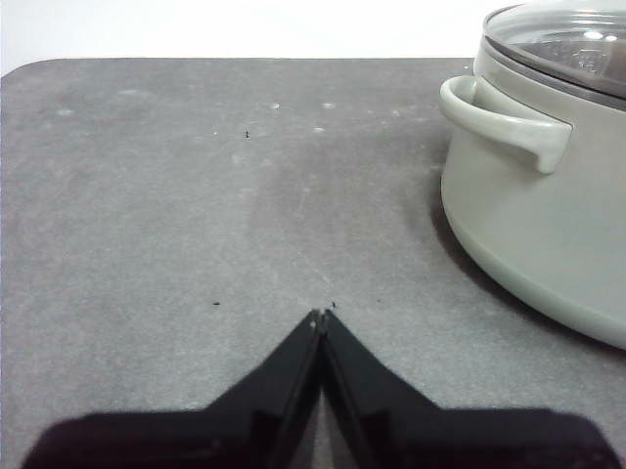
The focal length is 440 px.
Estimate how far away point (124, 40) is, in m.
0.674
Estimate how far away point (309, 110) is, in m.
0.521
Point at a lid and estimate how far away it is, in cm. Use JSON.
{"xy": [592, 49], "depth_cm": 33.0}
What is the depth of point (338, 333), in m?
0.111
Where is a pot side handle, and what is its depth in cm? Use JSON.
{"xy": [507, 122], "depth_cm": 20.0}
